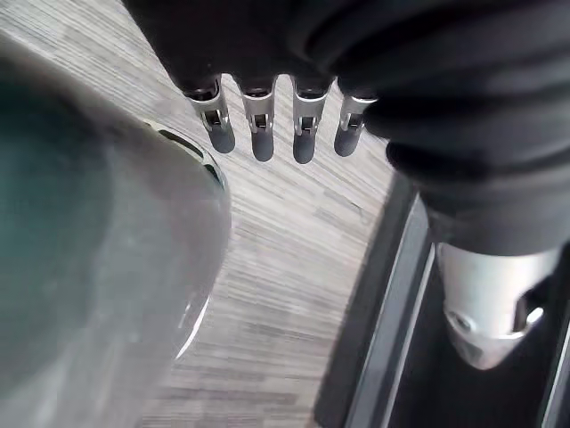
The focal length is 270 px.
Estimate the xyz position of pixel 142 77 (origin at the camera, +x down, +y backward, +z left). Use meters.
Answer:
(-0.266, -0.499, 0.276)

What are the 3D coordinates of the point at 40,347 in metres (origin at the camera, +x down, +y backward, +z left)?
(0.045, -0.096, 0.090)

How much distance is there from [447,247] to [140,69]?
59.8 cm

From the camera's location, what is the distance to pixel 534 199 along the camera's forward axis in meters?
0.061

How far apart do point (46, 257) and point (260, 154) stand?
0.107 m

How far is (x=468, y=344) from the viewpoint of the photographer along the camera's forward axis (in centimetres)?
10.4

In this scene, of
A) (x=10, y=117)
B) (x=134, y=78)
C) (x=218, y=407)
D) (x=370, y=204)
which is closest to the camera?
(x=10, y=117)

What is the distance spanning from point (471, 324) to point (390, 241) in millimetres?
742

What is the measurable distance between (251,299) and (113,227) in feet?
1.919

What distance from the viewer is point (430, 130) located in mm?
60

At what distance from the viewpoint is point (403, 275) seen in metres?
0.766

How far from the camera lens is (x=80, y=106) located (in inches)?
4.50

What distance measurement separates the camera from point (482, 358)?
0.344ft

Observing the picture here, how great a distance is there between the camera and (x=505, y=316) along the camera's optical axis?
88 mm

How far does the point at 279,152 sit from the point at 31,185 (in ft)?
1.920

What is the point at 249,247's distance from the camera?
2.134 ft

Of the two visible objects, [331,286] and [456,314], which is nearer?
[456,314]

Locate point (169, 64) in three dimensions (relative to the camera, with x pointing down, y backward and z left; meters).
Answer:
(-0.048, -0.084, 0.038)

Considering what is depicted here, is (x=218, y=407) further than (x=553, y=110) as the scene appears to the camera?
Yes

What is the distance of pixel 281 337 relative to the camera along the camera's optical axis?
0.736 m

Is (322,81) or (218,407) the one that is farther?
(218,407)

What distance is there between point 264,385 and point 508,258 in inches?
31.27

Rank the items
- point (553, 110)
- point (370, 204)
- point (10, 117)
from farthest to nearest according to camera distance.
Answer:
point (370, 204), point (10, 117), point (553, 110)
